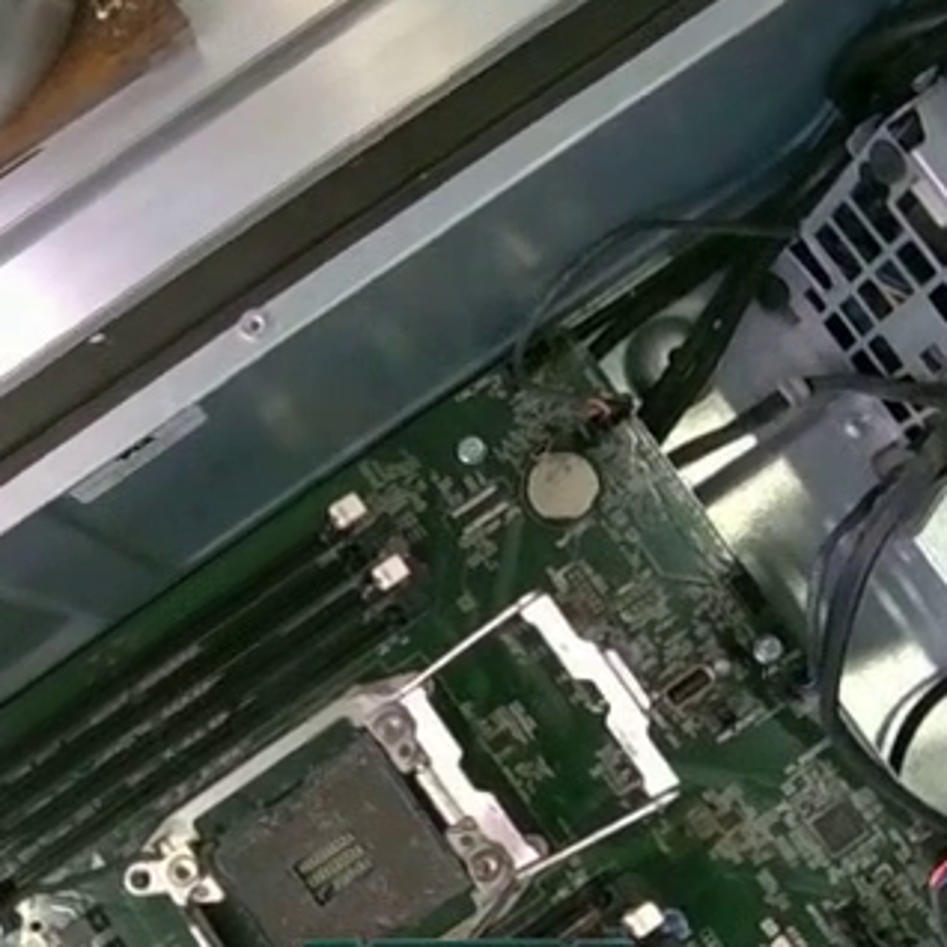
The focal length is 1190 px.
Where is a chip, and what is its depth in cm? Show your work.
Pixel: (346, 859)
Edges: (251, 919), (423, 808)
Apparent size = √((423 − 251)² + (919 − 808)²) = 205 px
Physical size ≈ 5.7 cm
Depth = focal length × physical size ÷ apparent size = 1190 × 5.7 ÷ 205 = 33.1 cm
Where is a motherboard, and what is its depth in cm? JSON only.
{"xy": [483, 695], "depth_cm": 33.3}
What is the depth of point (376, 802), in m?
0.329
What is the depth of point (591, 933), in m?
0.323
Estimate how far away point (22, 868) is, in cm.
33.0
